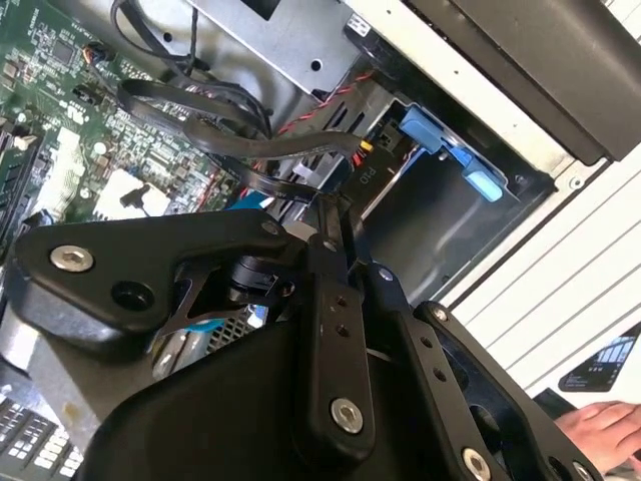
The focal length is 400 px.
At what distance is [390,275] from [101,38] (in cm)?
26.3

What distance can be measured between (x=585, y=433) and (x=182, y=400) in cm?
69.4

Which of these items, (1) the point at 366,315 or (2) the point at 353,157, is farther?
(2) the point at 353,157

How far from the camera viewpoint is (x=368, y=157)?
0.494 ft

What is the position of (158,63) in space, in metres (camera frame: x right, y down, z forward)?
(-0.111, -0.121, 0.271)

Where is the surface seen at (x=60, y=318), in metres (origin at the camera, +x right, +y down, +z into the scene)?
(-0.043, 0.013, 0.065)

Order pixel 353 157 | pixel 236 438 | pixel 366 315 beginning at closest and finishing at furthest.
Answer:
pixel 236 438
pixel 366 315
pixel 353 157

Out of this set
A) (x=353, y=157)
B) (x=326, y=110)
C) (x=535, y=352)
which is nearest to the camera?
(x=353, y=157)

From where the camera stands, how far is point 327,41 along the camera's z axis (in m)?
0.185

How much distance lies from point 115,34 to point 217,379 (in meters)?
0.281

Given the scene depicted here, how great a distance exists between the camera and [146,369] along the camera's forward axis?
71 millimetres

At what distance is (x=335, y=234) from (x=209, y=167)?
0.194 m

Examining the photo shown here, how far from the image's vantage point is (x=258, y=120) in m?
0.277

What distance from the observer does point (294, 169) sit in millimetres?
214

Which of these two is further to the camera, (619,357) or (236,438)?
(619,357)

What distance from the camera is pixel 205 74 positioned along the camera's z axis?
267 mm

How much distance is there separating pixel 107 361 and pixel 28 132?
29.1cm

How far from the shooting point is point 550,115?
0.428 feet

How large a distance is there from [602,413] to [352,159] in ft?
2.087

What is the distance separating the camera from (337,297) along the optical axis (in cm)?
9.5

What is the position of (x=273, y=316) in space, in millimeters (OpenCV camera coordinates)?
(-13, 22, 111)

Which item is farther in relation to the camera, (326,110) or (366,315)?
(326,110)

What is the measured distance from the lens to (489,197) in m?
0.154
